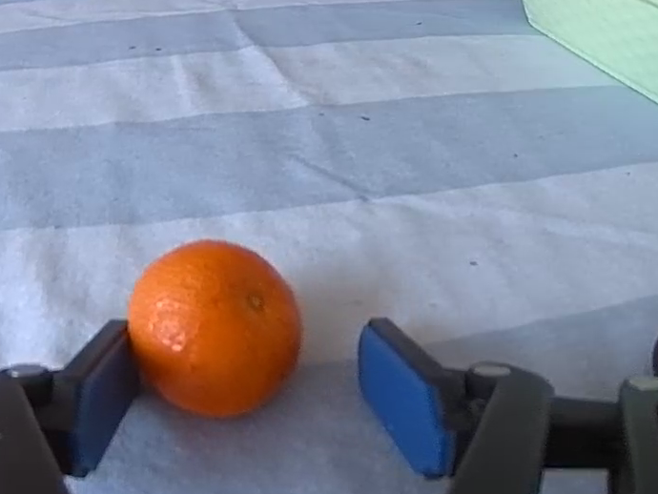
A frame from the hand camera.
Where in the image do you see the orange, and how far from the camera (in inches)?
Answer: (214, 327), 5.3in
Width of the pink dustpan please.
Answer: I can't tell, because I don't see any pink dustpan.
